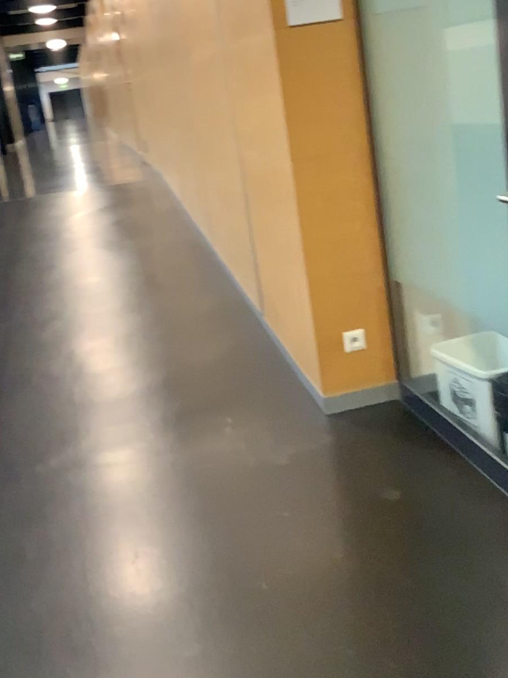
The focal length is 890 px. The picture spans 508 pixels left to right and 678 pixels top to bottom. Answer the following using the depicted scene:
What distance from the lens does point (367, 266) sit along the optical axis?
11.8 ft

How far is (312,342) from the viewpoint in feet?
12.1

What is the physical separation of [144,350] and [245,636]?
253 centimetres

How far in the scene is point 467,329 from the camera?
3.07 meters

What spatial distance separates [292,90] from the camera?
3.35 metres

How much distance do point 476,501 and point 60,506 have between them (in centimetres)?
145

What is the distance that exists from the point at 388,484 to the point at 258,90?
1.76 metres

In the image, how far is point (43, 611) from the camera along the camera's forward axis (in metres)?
2.61

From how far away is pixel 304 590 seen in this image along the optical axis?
2.53 m

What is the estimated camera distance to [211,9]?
14.2ft

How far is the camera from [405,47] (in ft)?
11.2

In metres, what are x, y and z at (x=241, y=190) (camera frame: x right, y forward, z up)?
(-0.07, 4.57, 0.77)

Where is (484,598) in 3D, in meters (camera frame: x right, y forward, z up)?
(0.60, 2.37, -0.67)

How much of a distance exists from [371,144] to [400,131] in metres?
0.14

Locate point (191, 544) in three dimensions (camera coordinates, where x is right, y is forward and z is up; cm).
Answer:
(-20, 286, -64)

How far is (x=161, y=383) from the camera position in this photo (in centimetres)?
428
